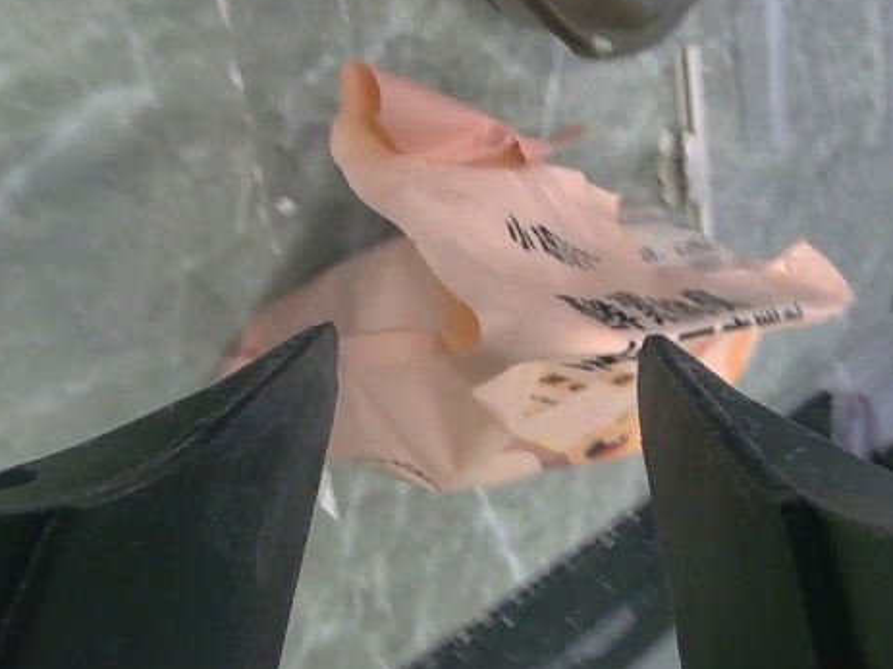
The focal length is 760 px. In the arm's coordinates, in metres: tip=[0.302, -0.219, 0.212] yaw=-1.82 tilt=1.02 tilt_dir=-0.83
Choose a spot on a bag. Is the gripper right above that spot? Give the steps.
Bag: at (494, 324)
Spot straight below the gripper: (173, 262)
Gap right in the picture ≈ 0.027 m
Gap up in the picture ≈ -0.004 m
Picture right, in the arm's axes = (cos(yaw), sin(yaw)) = (cos(-1.82), sin(-1.82)) = (-0.247, -0.969)
Picture up, in the arm's axes = (-sin(yaw), cos(yaw)) = (0.969, -0.247)
Move = gap right × picture right + gap up × picture up = 0.027 × (-0.247, -0.969) + (-0.004) × (0.969, -0.247) = (-0.011, -0.025) m
New position = tip + move = (0.302, -0.219) + (-0.011, -0.025) = (0.291, -0.244) m
Length of the move = √((-0.011)² + (-0.025)²) = 0.027 m
Lined up (within 0.02 m)? 0.027 ≥ 0.02, so no
